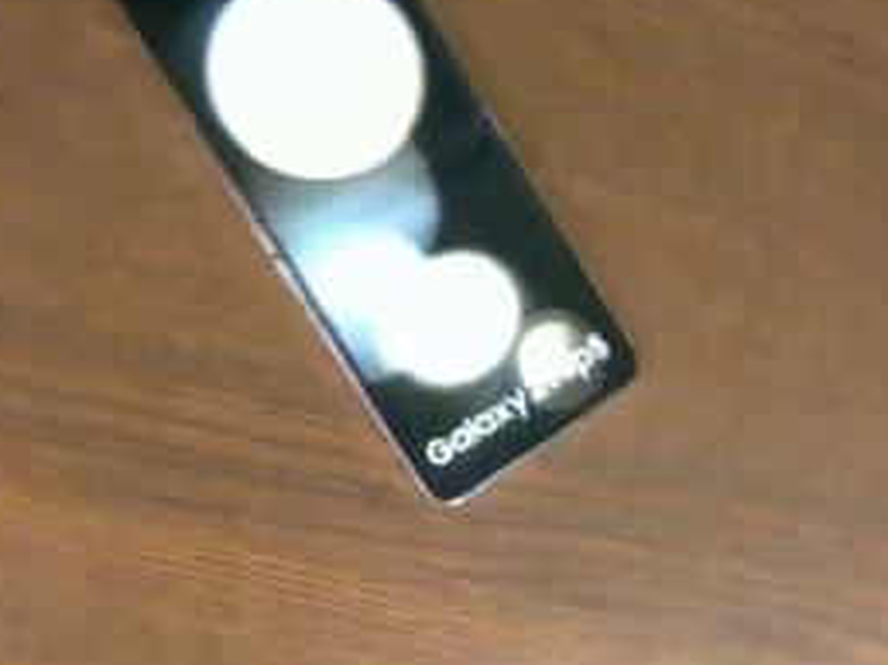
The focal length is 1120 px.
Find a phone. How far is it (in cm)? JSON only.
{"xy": [276, 8], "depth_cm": 29.8}
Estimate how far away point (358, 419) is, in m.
0.31
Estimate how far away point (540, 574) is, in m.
0.32
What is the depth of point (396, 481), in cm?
31.1
